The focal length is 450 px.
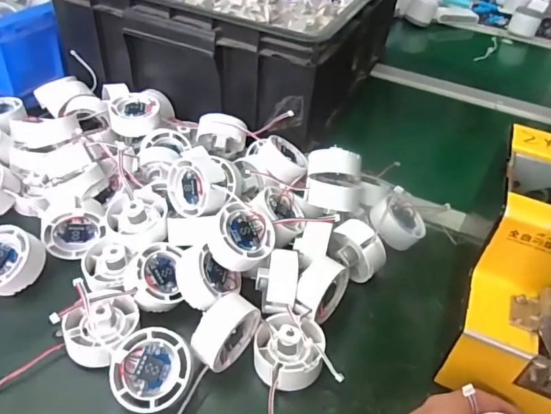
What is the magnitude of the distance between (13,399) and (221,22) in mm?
372

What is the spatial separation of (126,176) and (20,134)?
0.511ft

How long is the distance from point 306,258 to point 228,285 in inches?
2.77

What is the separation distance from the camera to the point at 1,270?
388mm

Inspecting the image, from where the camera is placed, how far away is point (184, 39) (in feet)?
1.59

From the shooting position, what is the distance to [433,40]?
3.307ft

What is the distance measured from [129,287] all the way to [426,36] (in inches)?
35.05

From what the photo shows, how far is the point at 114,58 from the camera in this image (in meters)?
0.56

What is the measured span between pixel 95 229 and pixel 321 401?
0.24m

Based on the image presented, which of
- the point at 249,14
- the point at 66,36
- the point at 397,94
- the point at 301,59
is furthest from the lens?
the point at 397,94

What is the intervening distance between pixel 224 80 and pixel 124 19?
12.9 cm

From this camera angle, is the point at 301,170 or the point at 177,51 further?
the point at 177,51

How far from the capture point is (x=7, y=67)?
547 millimetres

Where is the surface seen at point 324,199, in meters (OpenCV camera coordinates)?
(0.048, -0.008, 0.433)

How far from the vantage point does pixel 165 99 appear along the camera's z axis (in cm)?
55.6

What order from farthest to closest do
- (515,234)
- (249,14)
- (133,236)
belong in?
(249,14) > (133,236) > (515,234)

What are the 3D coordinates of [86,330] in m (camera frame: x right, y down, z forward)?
(-0.144, 0.093, 0.359)

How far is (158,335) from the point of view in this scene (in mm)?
337

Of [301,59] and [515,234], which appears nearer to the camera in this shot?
[515,234]

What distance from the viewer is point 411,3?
0.95 metres

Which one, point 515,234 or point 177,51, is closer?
point 515,234

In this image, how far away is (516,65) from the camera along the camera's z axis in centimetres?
97.6

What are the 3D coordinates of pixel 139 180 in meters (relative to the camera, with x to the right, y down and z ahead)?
(-0.141, -0.028, 0.475)
